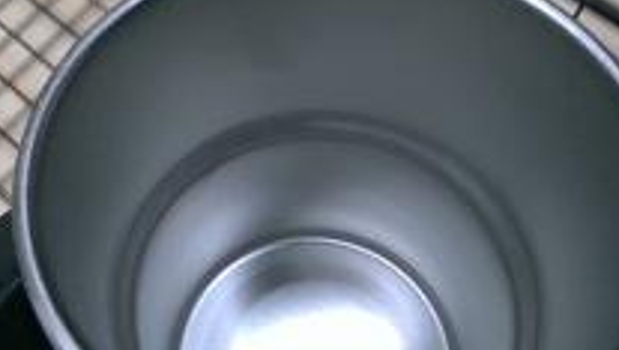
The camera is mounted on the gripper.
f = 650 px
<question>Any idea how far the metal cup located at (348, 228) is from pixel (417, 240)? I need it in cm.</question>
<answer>1.2 cm</answer>
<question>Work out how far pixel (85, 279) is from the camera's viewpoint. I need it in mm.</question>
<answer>80 mm</answer>
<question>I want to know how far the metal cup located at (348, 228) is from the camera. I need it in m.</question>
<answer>0.115 m</answer>
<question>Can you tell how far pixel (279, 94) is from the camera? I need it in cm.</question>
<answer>9.7 cm</answer>
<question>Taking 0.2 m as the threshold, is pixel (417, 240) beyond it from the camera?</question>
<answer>nope</answer>
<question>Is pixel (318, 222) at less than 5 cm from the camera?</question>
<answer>nope</answer>
